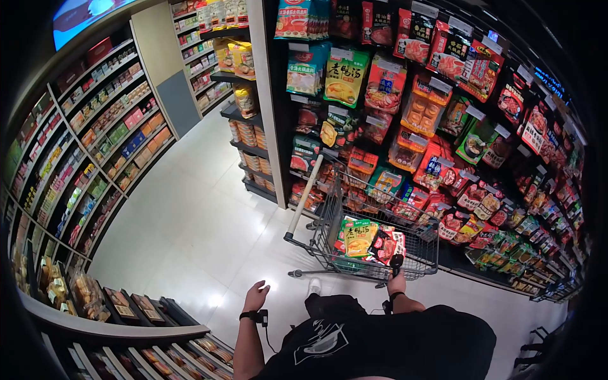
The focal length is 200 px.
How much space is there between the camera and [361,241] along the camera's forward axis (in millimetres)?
1149

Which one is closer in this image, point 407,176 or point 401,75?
point 401,75

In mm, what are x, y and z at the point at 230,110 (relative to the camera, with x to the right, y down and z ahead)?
(-500, -541, 1181)

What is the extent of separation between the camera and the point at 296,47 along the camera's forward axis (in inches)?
27.18

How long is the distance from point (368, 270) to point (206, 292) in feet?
4.235

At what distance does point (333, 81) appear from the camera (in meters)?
0.831

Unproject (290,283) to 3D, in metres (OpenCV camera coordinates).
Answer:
(-0.105, 0.733, 1.409)

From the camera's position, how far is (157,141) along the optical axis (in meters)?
2.010

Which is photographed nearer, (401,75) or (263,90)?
(401,75)

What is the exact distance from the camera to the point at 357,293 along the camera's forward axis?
4.759 feet

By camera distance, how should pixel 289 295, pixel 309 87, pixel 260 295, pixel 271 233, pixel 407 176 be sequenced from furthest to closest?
pixel 271 233
pixel 289 295
pixel 407 176
pixel 309 87
pixel 260 295

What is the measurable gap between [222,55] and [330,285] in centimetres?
176.4

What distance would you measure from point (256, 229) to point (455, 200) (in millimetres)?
1634

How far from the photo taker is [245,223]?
5.772 feet

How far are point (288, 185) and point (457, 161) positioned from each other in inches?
48.97

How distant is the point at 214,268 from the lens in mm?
1506

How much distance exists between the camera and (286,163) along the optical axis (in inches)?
53.64

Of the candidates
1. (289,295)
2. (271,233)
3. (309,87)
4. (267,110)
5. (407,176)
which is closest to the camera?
(309,87)

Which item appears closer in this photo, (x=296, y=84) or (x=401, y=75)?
(x=401, y=75)

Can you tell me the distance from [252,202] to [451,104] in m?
1.783

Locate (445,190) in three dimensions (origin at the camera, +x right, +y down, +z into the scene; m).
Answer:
(0.935, 0.005, 1.038)

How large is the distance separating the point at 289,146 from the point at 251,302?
982 millimetres

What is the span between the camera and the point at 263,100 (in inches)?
36.13
